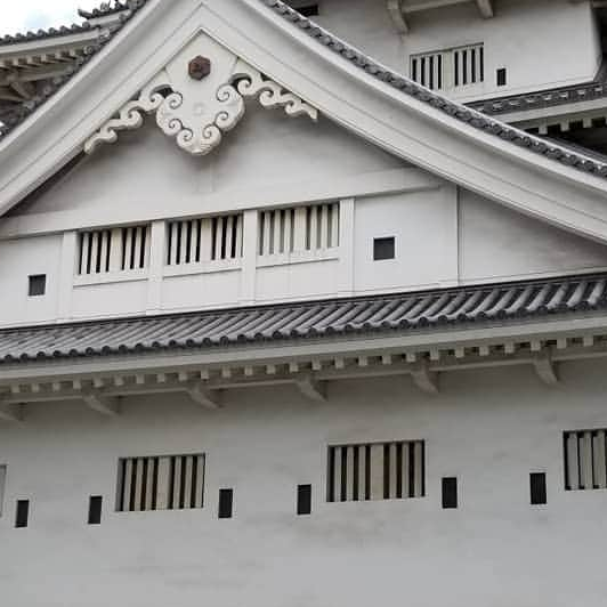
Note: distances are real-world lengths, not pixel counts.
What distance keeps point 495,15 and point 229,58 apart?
16.0 ft

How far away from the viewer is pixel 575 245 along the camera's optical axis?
38.6ft

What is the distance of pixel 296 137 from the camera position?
13289 mm

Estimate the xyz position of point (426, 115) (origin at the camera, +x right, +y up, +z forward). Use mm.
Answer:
(1168, 1785, 12207)

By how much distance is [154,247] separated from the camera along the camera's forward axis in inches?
532

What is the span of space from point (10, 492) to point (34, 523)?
439 mm

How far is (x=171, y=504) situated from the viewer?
1220 centimetres

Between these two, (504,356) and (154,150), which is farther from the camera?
(154,150)

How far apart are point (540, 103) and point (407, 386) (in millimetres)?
4678

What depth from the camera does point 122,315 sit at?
43.8 feet

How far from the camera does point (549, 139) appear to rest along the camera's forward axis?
14.8 m

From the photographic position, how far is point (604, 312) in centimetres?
1000

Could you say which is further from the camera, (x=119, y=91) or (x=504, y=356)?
(x=119, y=91)

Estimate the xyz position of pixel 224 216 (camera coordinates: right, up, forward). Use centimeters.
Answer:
(-83, 91, 1345)

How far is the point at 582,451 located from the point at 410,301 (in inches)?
85.2

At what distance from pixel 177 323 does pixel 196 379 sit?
3.54 feet

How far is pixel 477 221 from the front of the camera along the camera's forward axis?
1232 centimetres

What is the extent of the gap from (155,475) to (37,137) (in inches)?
157

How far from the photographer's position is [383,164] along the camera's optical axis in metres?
12.8

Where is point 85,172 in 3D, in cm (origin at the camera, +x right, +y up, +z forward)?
(-238, 142, 1401)
